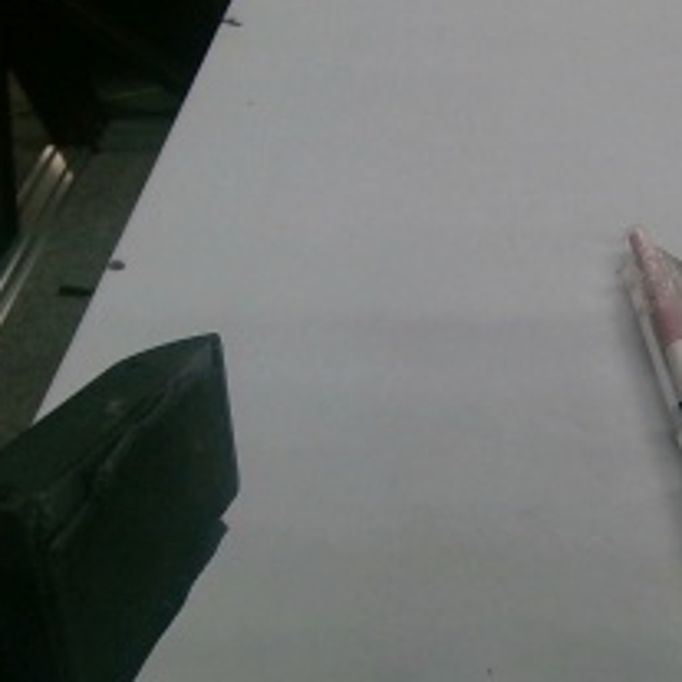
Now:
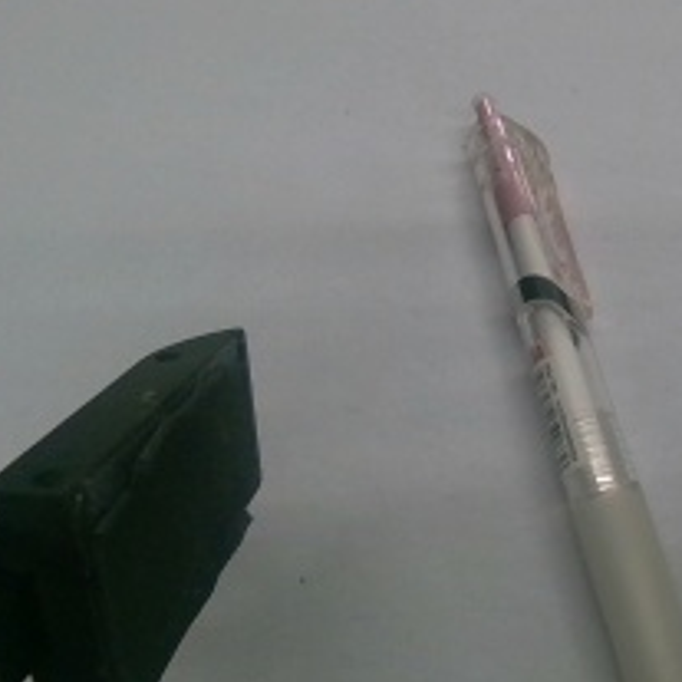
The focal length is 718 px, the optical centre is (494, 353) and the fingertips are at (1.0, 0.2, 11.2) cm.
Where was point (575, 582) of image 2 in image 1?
out of view
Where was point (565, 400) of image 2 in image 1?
out of view
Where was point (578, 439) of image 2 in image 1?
out of view
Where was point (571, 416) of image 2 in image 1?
out of view
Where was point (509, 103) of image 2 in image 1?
[659, 233]
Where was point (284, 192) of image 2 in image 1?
[458, 309]
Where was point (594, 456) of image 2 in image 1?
out of view
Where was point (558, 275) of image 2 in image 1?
out of view
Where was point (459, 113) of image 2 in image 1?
[612, 240]
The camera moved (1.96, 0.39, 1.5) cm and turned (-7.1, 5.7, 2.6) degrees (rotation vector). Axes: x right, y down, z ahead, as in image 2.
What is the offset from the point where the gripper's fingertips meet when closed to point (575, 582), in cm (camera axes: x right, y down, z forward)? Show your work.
Same point in image 1: out of view, so can't triangulate
Depth ≈ 11.8 cm
Right of the camera = (x - centre x) × depth / focal length = (575 - 494) × 11.8 / 718 = 1.3 cm
Down from the camera = (y - centre y) × depth / focal length = (582 - 353) × 11.8 / 718 = 3.8 cm
Offset = (right, down, depth) - fingertips = (1.3, 3.8, 11.8) - (1.0, 0.2, 11.2) = (0.3, 3.6, 0.6) cm
Would closing now pinch that exact spot? no
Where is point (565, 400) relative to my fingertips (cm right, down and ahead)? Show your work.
Same point in image 1: out of view, so can't triangulate
Depth ≈ 12.8 cm
Right of the camera = (x - centre x) × depth / focal length = (565 - 494) × 12.8 / 718 = 1.3 cm
Down from the camera = (y - centre y) × depth / focal length = (400 - 353) × 12.8 / 718 = 0.8 cm
Offset = (right, down, depth) - fingertips = (1.3, 0.8, 12.8) - (1.0, 0.2, 11.2) = (0.3, 0.6, 1.6) cm
Would closing now pinch that exact spot? maybe
